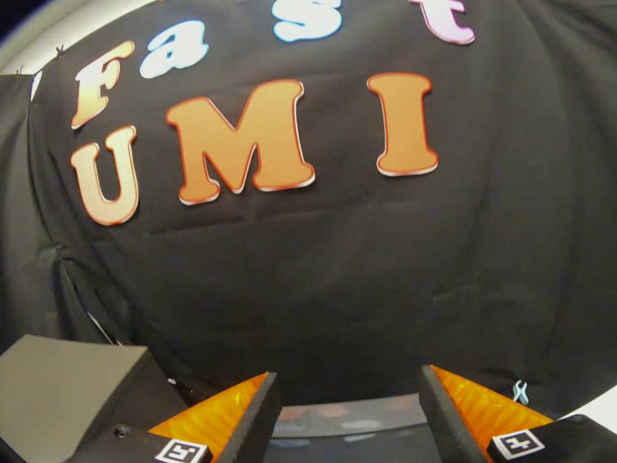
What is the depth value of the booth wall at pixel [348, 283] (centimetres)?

approximately 82.9 cm

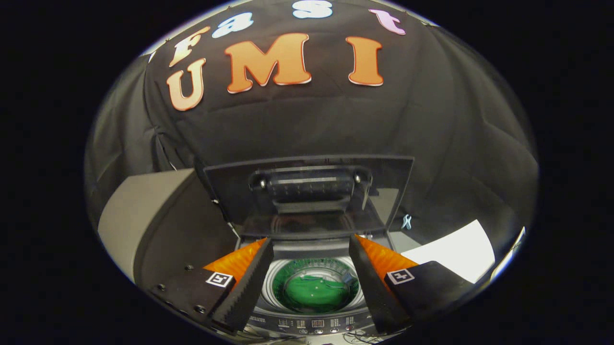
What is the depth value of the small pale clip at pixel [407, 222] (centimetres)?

approximately 107.3 cm

